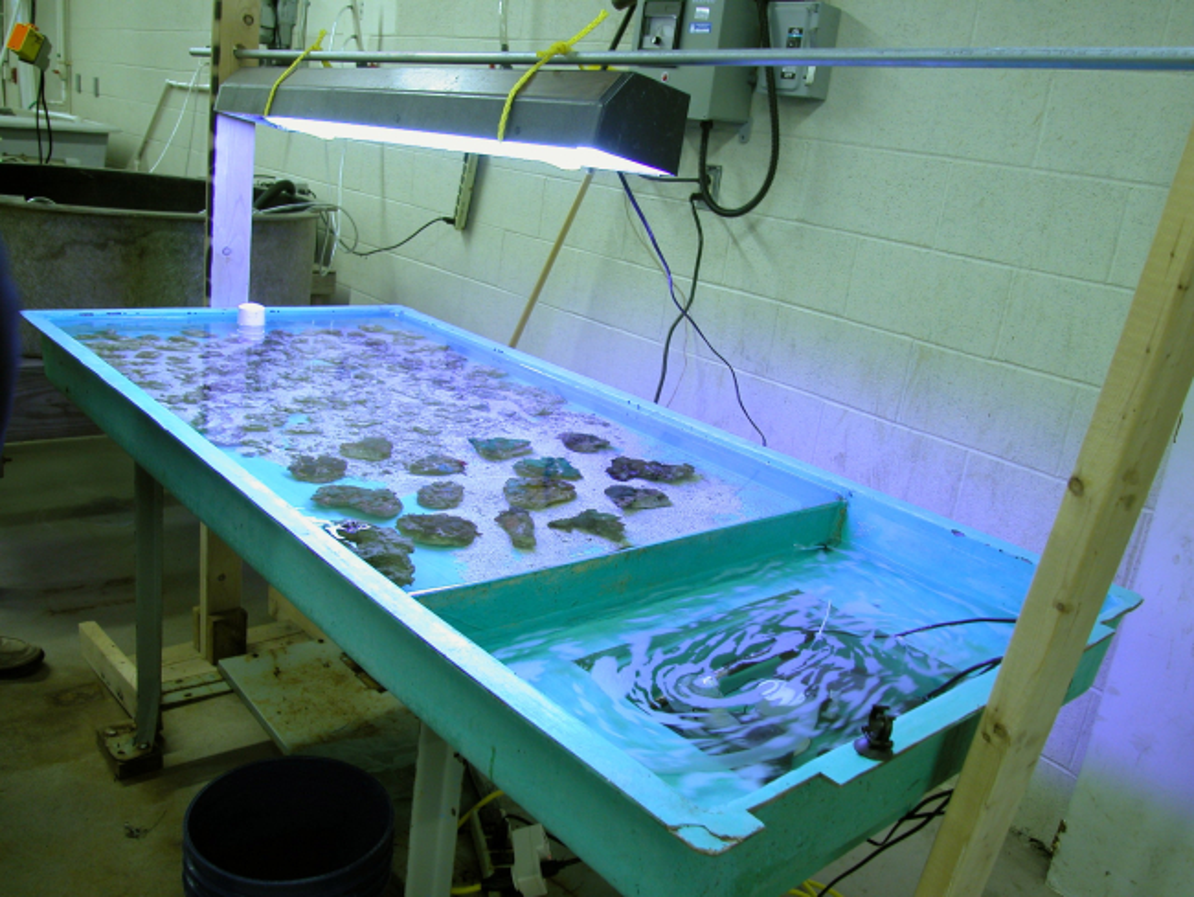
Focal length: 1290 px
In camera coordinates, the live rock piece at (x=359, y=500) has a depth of 8ft.
